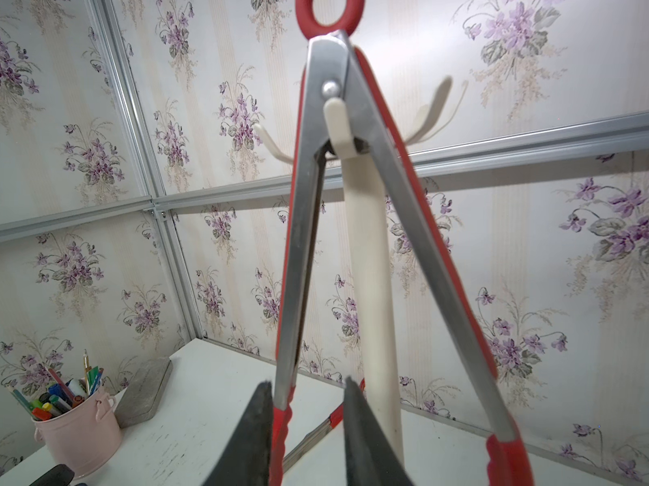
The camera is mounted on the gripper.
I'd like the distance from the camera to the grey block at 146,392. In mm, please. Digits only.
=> 540
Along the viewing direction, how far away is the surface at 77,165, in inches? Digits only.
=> 22
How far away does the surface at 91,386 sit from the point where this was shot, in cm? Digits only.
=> 46
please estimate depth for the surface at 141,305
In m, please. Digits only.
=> 0.69
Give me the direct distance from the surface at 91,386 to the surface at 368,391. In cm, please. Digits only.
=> 56
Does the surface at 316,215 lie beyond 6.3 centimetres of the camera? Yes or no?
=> Yes
